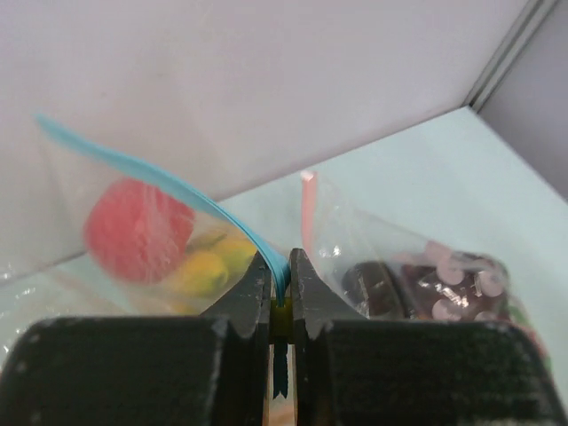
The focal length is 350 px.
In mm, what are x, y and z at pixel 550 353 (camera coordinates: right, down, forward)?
(315, 165, 411)

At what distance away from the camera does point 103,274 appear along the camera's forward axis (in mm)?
412

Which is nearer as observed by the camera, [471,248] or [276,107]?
[276,107]

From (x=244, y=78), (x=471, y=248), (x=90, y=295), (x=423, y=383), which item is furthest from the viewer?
(x=471, y=248)

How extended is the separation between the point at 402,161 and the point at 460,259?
241mm

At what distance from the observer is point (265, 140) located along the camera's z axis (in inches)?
17.00

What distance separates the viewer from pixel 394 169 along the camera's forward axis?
0.536 m

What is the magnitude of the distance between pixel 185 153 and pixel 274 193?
0.157m

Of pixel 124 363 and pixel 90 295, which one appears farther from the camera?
pixel 90 295

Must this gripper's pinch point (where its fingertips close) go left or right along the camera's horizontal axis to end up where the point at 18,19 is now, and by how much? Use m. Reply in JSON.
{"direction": "left", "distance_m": 0.163}

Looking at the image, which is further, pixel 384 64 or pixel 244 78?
pixel 384 64

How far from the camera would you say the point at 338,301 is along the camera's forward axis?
9.0cm

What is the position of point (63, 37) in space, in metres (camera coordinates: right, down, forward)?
(-0.151, -0.120, 0.231)

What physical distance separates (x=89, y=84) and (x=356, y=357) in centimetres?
30.4

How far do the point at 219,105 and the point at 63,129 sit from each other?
0.456 ft

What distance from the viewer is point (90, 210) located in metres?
0.372

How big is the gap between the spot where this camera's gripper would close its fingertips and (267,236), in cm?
31.5

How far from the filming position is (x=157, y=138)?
341 mm

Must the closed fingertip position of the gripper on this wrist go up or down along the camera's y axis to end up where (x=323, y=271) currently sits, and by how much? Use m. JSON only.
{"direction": "down", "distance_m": 0.048}

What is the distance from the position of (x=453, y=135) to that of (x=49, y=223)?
0.590m

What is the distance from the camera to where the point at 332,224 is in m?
0.435

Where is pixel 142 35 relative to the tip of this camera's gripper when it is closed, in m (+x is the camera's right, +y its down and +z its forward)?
(-0.106, -0.152, 0.106)

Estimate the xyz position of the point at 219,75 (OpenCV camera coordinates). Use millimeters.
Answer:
(-63, -130, 320)

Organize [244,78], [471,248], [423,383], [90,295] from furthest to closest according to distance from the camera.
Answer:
1. [471,248]
2. [90,295]
3. [244,78]
4. [423,383]

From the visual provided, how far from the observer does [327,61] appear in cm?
37.7

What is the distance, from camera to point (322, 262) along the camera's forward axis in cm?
41.5

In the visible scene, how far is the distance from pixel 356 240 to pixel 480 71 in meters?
0.397
